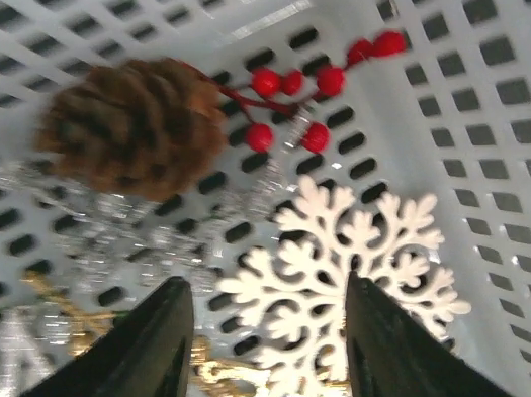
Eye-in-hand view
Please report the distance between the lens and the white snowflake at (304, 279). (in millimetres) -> 133 mm
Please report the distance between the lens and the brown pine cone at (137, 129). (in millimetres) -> 91 mm
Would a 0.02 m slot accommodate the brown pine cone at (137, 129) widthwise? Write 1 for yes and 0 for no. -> 0
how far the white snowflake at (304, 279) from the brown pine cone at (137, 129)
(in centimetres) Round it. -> 8 cm
